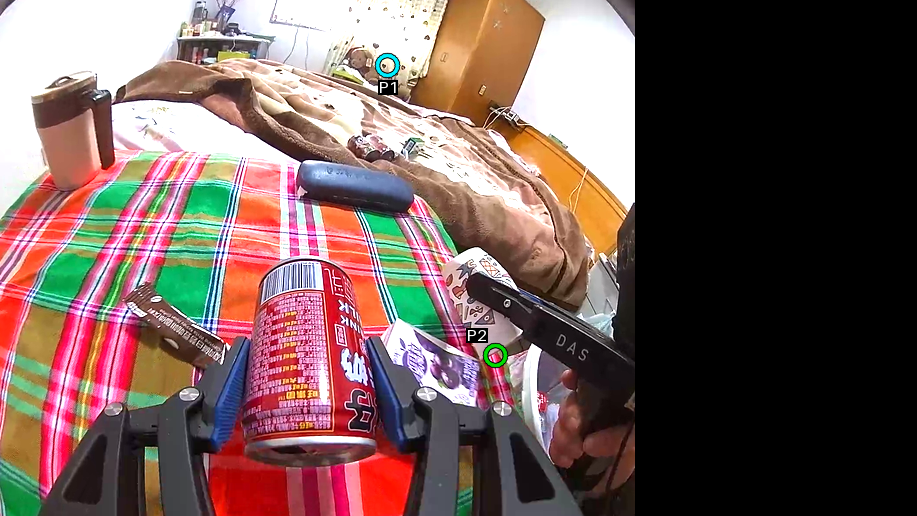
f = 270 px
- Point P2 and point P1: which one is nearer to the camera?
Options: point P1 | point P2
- point P2
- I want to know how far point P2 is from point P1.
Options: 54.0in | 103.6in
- 103.6in
